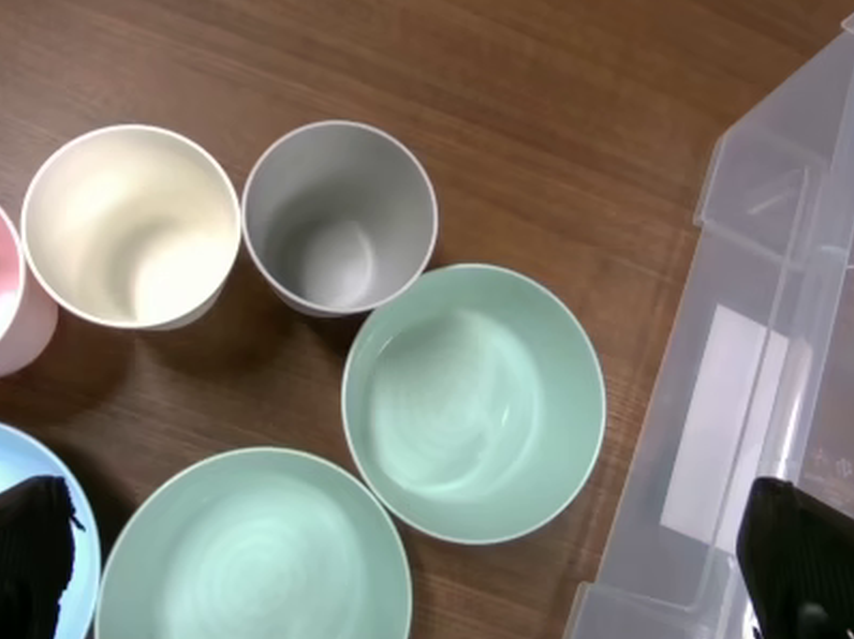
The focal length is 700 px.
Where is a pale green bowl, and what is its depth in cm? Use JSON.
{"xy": [475, 384], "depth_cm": 34.9}
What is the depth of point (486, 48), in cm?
39.8
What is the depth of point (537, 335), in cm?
34.1
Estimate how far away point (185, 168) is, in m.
0.282
